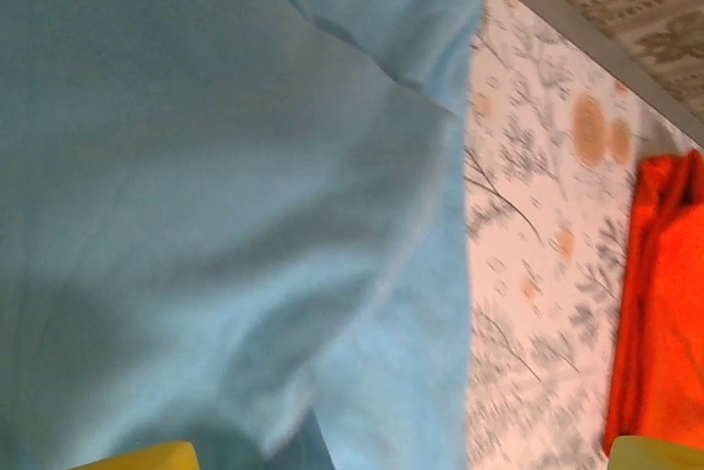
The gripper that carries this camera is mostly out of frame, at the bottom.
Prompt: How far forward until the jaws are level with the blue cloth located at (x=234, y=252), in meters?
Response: Roughly 0.055 m.

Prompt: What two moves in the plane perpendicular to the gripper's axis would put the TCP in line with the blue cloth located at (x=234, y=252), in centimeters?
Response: It's 4.7 cm left and 2.2 cm up.

